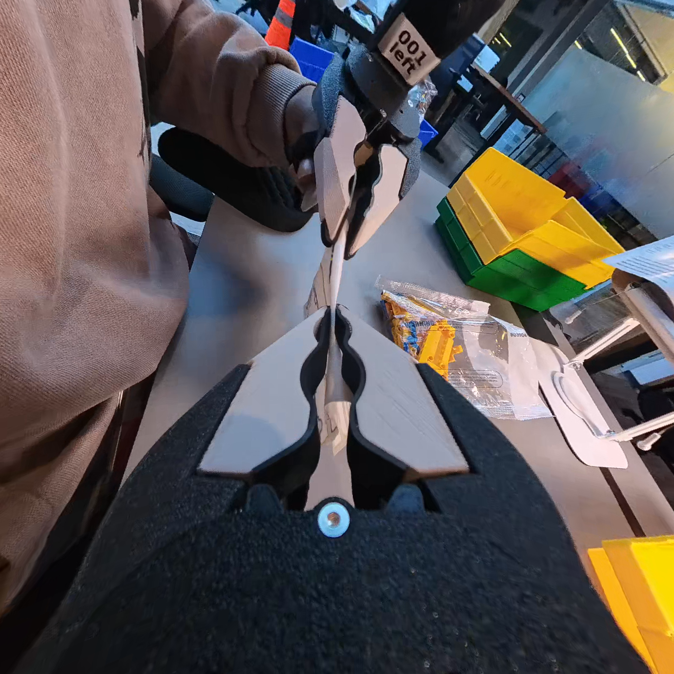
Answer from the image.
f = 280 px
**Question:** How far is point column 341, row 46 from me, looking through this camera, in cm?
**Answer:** Point column 341, row 46 sits about 216.0cm away.

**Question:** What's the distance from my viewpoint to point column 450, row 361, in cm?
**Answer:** About 31.7cm.

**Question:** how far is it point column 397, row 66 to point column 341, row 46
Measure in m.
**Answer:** The distance is about 2.803m.

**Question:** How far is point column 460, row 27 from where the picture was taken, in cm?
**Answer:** Around 17.5cm.

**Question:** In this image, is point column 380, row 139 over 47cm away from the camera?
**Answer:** no

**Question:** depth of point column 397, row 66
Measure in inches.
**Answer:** It's roughly 8.4in from the lens.

